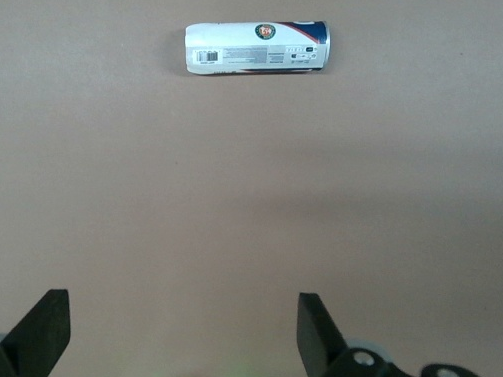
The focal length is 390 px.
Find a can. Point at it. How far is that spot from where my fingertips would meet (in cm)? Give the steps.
Where the fingertips would meet: pixel (184, 314), depth: about 16.4 cm
Can: pixel (220, 48), depth: about 56.5 cm
Forward = object depth - fingertip depth = 56.5 - 16.4 = 40.1 cm
Right of the fingertips: about 2.7 cm
Down from the fingertips: about -23.7 cm
Distance = sqrt(forward^2 + right^2 + down^2) = sqrt(40.1^2 + 2.7^2 + (-23.7)^2) = 46.7 cm
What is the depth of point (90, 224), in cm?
68.9
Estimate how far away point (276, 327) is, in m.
0.728
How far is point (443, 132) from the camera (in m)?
0.660
